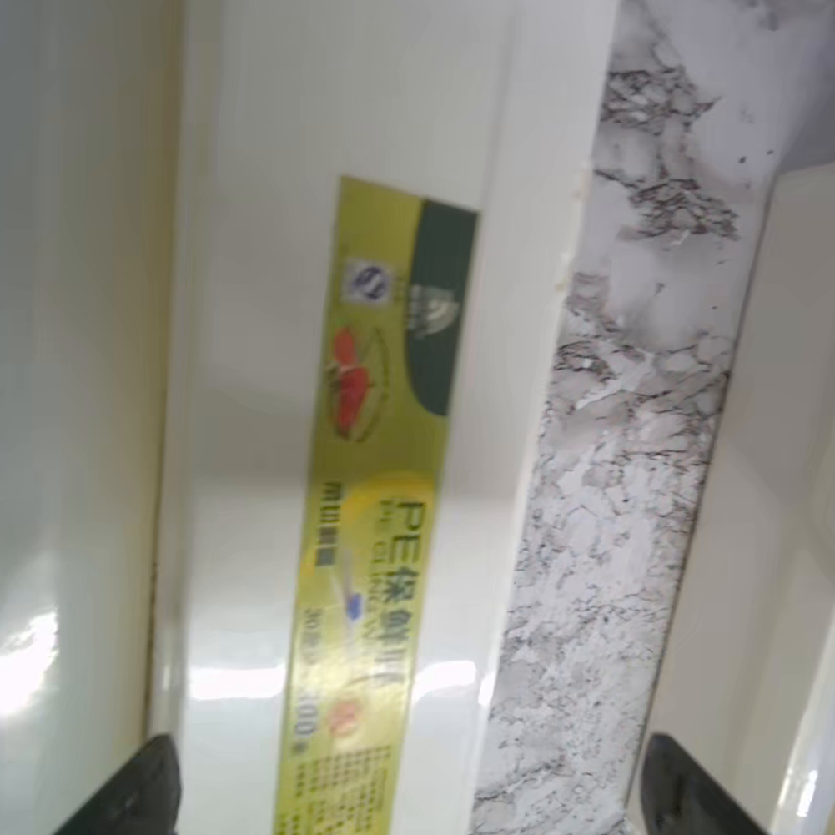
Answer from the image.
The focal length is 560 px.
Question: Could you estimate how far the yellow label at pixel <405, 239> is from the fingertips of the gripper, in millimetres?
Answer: 88

